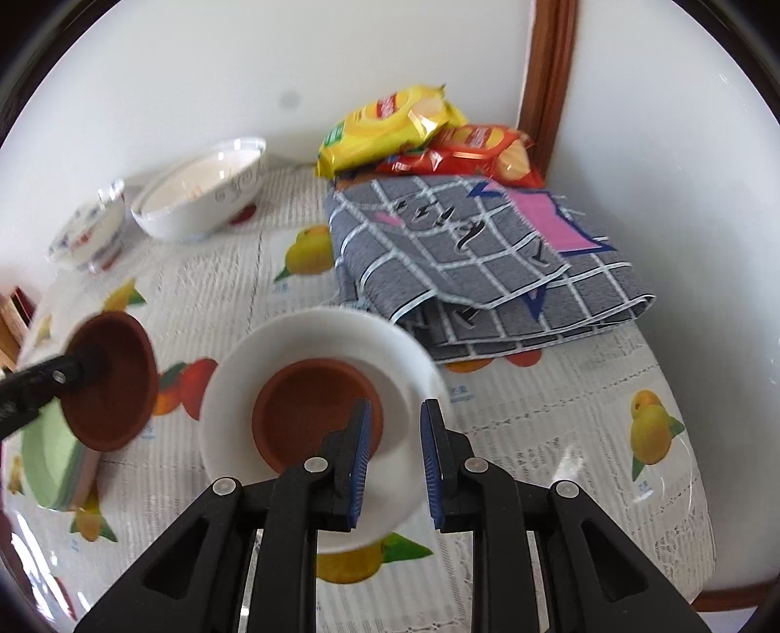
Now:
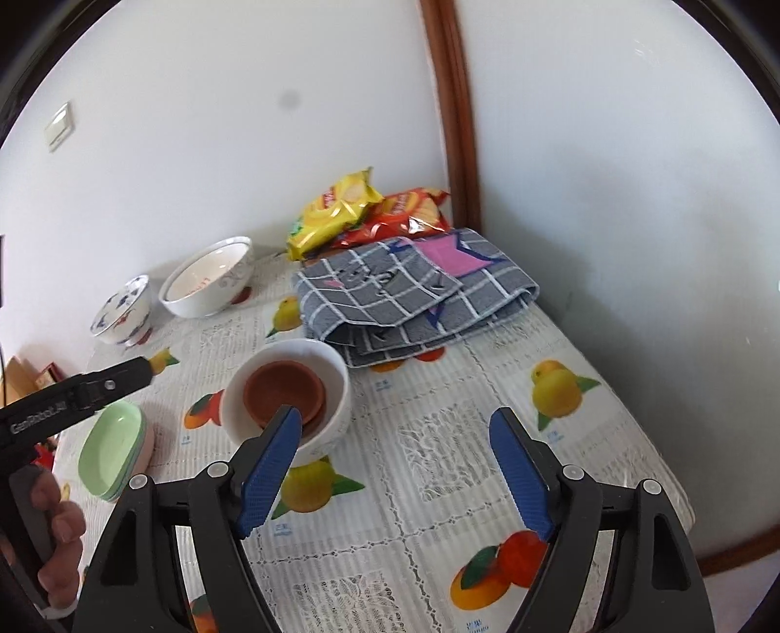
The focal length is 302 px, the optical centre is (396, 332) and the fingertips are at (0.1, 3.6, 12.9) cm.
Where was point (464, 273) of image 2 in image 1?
[568, 250]
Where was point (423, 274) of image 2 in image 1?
[517, 237]
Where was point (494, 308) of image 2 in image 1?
[608, 312]
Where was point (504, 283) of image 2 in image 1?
[620, 280]
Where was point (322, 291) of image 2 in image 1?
[382, 232]
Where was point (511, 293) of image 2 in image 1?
[631, 299]
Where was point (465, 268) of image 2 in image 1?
[567, 244]
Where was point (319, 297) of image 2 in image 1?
[379, 241]
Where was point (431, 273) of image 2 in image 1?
[528, 238]
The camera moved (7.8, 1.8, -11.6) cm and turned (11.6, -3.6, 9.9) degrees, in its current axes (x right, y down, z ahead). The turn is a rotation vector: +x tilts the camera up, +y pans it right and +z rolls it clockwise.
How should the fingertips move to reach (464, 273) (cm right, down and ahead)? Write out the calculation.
Same point in image 1: (568, 250)
Lens distortion: too large to triangulate
Depth by eye ≈ 35.2 cm
Right of the camera ≈ 8.3 cm
Down from the camera ≈ -7.1 cm
Offset = (right, down, depth) − fingertips = (8.3, -7.1, 35.2) − (0.1, 3.6, 12.9) = (8.2, -10.7, 22.3) cm
Is that point where the fingertips would close? no
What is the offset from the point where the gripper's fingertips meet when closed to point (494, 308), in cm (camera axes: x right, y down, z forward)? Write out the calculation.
Same point in image 1: (608, 312)
Lens distortion: too large to triangulate
Depth by eye ≈ 29.9 cm
Right of the camera ≈ 10.1 cm
Down from the camera ≈ -2.4 cm
Offset = (right, down, depth) − fingertips = (10.1, -2.4, 29.9) − (0.1, 3.6, 12.9) = (10.0, -6.0, 17.0) cm
Is that point where the fingertips would close? no
